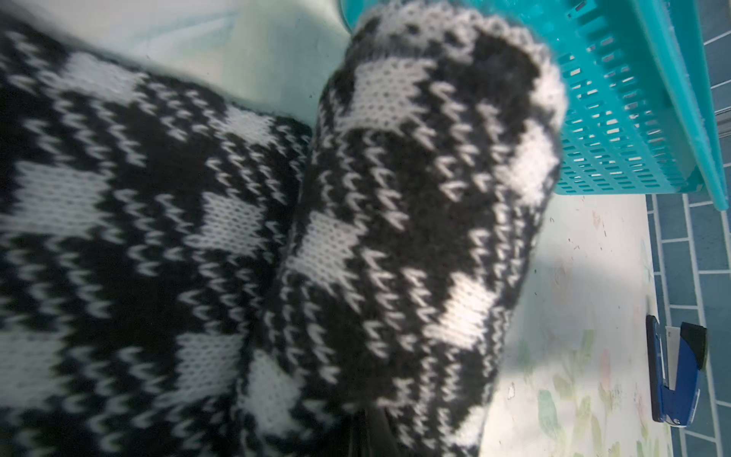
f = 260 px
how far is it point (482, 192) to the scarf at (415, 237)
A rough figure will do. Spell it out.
Nineteen millimetres.

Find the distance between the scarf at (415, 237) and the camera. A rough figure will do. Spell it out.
Sixty-three millimetres.

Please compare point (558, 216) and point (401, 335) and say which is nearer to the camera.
Point (401, 335).

